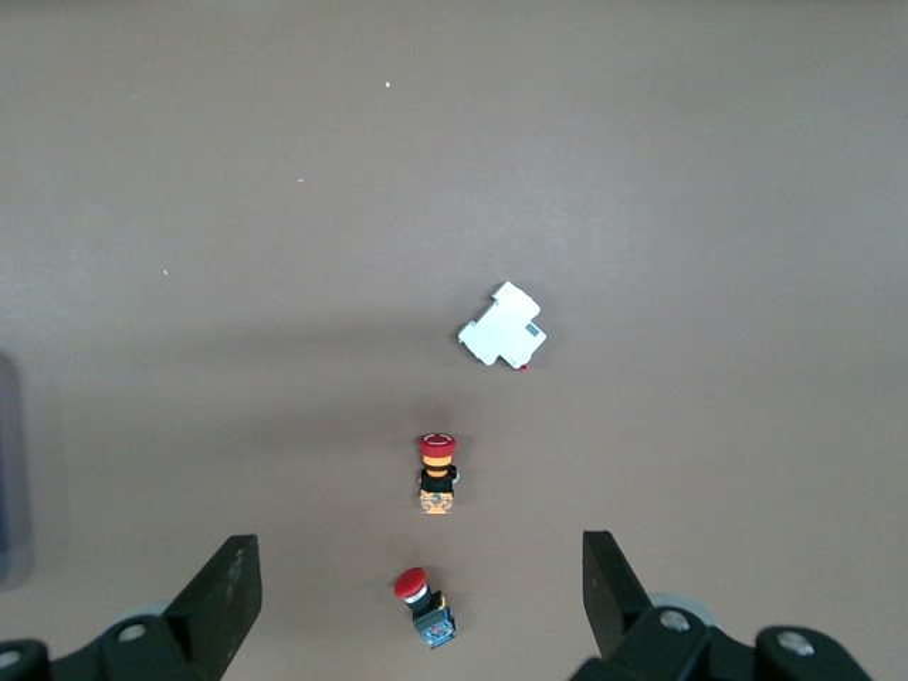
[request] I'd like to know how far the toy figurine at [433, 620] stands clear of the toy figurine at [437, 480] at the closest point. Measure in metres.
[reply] 0.070 m
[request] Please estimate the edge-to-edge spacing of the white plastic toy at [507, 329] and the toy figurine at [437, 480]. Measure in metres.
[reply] 0.086 m
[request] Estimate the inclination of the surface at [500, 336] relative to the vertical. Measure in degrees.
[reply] 89°
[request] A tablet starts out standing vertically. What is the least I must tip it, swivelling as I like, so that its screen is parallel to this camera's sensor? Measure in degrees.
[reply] 84°
